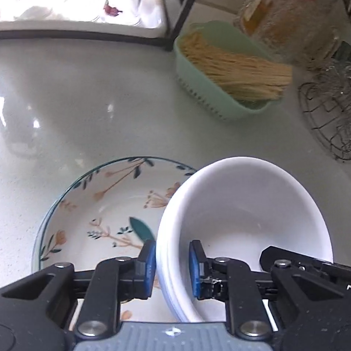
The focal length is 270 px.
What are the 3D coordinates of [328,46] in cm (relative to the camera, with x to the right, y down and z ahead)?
(27.6, -23.4, 40.3)

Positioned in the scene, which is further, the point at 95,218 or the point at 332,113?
the point at 332,113

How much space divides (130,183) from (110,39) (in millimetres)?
229

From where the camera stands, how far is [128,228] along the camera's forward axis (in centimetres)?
23.7

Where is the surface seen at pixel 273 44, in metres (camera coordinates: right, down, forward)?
(0.149, -0.200, 0.366)

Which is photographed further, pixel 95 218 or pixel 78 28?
pixel 78 28

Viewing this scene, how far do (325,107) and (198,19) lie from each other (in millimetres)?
291

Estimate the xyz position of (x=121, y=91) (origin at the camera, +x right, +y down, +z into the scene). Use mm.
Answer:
(-67, -104, 326)

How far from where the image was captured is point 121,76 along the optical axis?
33.4 cm

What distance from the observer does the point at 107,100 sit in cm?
31.4

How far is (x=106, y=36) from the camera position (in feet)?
1.122

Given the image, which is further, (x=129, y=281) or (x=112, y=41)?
(x=112, y=41)

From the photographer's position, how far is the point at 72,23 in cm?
31.7

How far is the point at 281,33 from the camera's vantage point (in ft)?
1.161

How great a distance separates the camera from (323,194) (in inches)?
15.11

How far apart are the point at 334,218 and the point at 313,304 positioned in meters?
0.374

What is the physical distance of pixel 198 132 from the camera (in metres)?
0.341

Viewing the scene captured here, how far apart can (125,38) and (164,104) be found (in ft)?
0.394

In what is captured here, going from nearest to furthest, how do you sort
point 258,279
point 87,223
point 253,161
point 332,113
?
point 258,279, point 253,161, point 87,223, point 332,113

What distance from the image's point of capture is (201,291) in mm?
105

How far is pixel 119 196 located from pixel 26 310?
0.186 metres

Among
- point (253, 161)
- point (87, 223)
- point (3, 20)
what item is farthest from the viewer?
point (3, 20)

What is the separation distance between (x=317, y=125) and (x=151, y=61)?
305 millimetres
